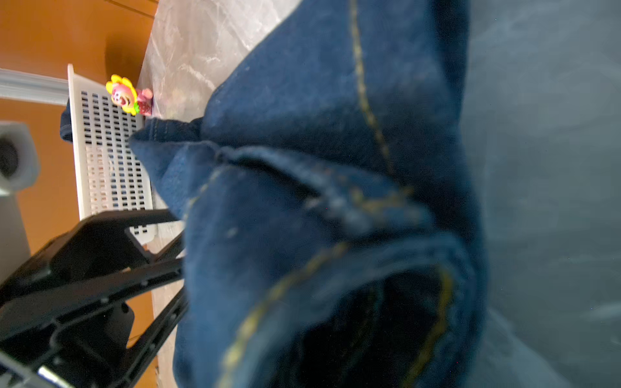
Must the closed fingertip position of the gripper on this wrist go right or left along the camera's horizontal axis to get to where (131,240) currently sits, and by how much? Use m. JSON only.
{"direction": "left", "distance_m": 0.134}

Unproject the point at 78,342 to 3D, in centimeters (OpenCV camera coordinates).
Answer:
(-10.1, 6.5, 9.8)

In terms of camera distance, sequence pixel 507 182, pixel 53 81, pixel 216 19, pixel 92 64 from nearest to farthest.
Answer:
pixel 507 182 → pixel 216 19 → pixel 92 64 → pixel 53 81

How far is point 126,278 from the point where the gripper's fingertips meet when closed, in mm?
85

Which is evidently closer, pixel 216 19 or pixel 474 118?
pixel 474 118

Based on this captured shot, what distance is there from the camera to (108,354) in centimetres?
10.7

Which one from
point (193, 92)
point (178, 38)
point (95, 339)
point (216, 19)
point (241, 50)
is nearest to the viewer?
point (95, 339)

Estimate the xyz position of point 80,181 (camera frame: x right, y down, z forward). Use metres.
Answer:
(-0.358, -0.009, 0.350)

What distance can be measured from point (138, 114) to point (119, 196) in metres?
0.163

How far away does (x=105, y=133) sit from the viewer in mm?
396

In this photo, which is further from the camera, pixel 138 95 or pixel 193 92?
pixel 138 95

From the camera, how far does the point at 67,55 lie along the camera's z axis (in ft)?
1.484

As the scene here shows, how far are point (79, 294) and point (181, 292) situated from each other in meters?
0.042

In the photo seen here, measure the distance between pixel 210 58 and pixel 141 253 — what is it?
0.541 ft

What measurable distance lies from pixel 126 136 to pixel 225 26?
38.9 centimetres

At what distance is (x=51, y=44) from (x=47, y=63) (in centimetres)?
8.0

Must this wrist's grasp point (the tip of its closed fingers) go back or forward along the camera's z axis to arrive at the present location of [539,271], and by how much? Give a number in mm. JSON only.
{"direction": "back", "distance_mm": 40}

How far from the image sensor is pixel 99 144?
39.0 cm

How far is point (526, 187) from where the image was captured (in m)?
0.055

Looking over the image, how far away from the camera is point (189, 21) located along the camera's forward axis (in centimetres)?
22.6

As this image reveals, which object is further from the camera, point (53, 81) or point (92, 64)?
point (53, 81)

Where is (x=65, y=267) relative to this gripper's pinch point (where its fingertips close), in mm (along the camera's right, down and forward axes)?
(-137, -7, 32)

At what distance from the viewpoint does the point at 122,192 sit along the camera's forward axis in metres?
0.406

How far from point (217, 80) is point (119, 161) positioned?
0.349 m

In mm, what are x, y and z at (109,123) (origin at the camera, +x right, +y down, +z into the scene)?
(-357, -110, 401)

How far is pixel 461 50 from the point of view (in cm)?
6.1

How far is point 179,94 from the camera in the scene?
0.270 m
